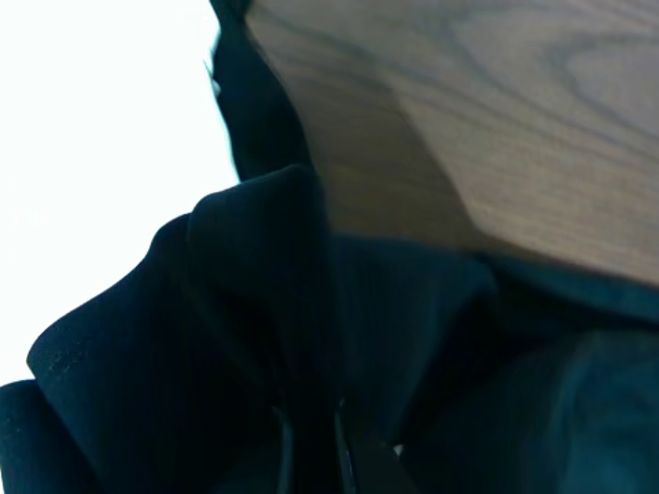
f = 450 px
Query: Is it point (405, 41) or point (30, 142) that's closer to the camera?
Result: Point (30, 142)
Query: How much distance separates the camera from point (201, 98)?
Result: Approximately 26.1 cm
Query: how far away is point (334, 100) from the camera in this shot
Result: Approximately 29.8 cm
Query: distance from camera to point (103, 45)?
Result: Approximately 26.1 cm
